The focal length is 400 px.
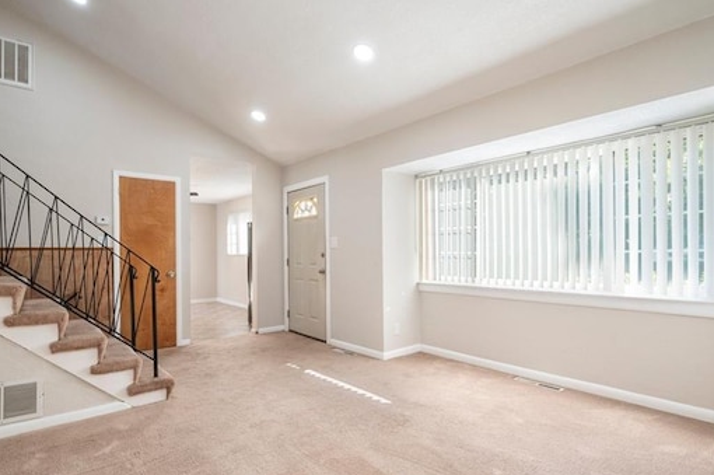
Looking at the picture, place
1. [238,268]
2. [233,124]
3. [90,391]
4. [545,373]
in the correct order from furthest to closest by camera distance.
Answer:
[238,268], [233,124], [545,373], [90,391]

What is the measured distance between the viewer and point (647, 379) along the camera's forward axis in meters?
3.22

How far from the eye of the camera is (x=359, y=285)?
15.7 feet

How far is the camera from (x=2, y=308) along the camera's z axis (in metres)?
2.39

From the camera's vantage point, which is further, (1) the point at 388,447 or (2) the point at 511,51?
(2) the point at 511,51

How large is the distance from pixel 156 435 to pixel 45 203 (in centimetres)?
292

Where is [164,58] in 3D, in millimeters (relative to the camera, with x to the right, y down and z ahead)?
(-2003, -1847, 4022)

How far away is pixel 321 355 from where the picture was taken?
4.58 meters

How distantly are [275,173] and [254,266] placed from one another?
4.76 ft

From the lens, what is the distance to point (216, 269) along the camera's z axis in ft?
31.3

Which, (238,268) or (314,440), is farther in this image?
(238,268)

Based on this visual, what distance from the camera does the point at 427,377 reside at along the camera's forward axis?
3843 millimetres

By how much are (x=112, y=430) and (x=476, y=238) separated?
371cm

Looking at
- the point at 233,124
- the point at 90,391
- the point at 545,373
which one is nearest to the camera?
the point at 90,391

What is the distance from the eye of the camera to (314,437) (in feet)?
8.30

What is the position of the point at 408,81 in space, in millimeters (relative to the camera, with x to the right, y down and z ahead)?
(428, -1353, 3590)

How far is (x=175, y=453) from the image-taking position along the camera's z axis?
2.26m

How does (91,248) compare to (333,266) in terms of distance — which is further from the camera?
(333,266)

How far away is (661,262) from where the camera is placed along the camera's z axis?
3.21 m

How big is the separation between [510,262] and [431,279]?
3.26 ft

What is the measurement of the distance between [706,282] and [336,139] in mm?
3622

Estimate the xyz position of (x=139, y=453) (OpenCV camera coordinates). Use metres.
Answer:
(-1.32, 1.31, 2.25)

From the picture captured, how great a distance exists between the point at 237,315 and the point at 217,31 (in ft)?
16.9
